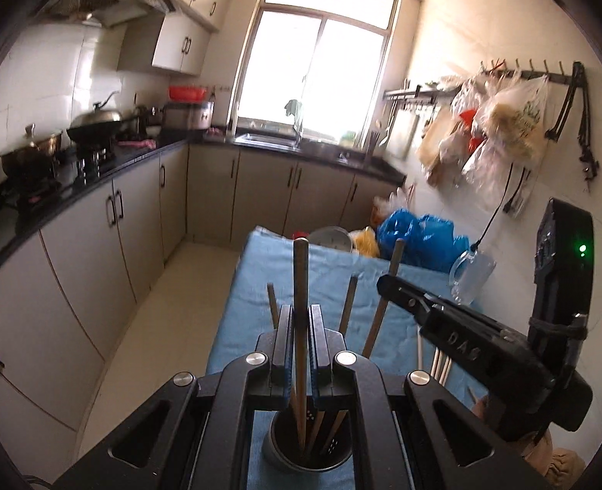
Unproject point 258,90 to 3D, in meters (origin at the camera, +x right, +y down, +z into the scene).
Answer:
(-0.360, -1.322, 1.691)

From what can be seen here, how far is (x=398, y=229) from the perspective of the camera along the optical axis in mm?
916

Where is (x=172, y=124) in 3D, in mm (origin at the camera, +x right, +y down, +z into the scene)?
(-819, -777, 1215)

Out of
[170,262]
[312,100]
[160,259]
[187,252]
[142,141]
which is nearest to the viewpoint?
[142,141]

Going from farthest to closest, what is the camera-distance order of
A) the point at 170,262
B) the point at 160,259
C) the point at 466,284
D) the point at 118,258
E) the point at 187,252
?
the point at 187,252 → the point at 170,262 → the point at 160,259 → the point at 118,258 → the point at 466,284

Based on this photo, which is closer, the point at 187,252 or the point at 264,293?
the point at 264,293

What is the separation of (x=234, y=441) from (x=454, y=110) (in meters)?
1.160

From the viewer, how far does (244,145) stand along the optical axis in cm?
134.4

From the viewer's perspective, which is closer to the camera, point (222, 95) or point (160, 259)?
point (160, 259)

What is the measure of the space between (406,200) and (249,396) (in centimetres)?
137.3

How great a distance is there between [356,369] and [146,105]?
202.7cm

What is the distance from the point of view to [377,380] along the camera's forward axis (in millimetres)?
64

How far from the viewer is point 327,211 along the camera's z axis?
5.168ft

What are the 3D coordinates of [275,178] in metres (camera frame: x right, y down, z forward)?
(-0.163, -0.422, 1.460)

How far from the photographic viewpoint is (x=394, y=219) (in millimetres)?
964

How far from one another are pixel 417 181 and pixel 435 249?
2.206 ft

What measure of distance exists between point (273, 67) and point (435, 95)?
1324 millimetres

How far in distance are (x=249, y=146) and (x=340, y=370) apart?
4.819ft

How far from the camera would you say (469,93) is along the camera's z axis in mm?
603

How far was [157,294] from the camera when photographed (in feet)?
3.848

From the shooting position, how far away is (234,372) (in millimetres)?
68

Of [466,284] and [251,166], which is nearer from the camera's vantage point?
[466,284]

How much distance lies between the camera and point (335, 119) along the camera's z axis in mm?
1810
